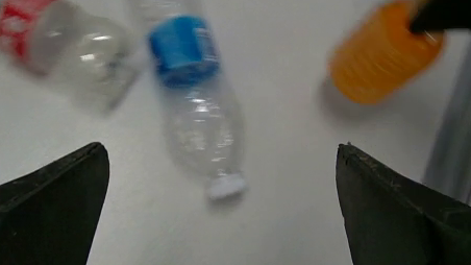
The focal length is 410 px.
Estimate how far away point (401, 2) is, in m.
0.300
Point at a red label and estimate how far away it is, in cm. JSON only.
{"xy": [26, 1], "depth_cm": 31.1}
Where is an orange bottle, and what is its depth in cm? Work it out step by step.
Location: (382, 55)
Opposite edges: (372, 13), (416, 74)
Size in the image = √((416 - 372)² + (74 - 13)²) = 75 px
True size ≈ 5.7 cm
Depth = focal length · true size / size in the image = 410 · 5.7 / 75 = 31.2 cm
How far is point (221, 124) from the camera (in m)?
0.373
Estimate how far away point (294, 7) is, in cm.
44.7
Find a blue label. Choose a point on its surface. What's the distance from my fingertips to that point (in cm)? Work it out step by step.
Where the fingertips would meet: pixel (220, 153), depth ≈ 14.9 cm
Blue label: pixel (181, 43), depth ≈ 33.0 cm
Ahead = object depth - fingertip depth = 33.0 - 14.9 = 18.1 cm
Right of the fingertips ≈ -3.7 cm
Down from the fingertips ≈ -6.8 cm
Total distance = √(ahead² + right² + down²) = √(18.1² + (-3.7)² + (-6.8)²) = 19.7 cm
